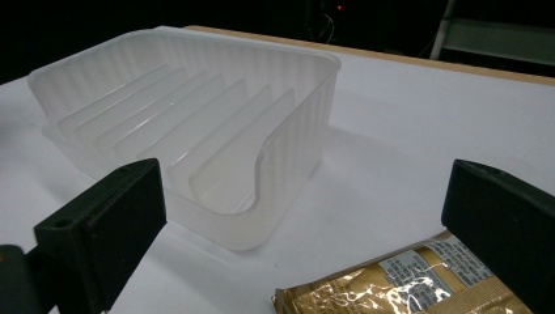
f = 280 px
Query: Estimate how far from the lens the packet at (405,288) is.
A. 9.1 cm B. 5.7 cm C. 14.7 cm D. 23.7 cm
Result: C. 14.7 cm
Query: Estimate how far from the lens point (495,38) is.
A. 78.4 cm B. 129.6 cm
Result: B. 129.6 cm
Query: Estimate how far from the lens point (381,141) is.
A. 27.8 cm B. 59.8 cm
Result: A. 27.8 cm
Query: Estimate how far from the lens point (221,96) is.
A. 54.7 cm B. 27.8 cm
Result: B. 27.8 cm
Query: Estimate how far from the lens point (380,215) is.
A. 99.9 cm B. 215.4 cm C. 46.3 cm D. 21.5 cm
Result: D. 21.5 cm
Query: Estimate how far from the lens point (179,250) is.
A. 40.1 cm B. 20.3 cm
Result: B. 20.3 cm
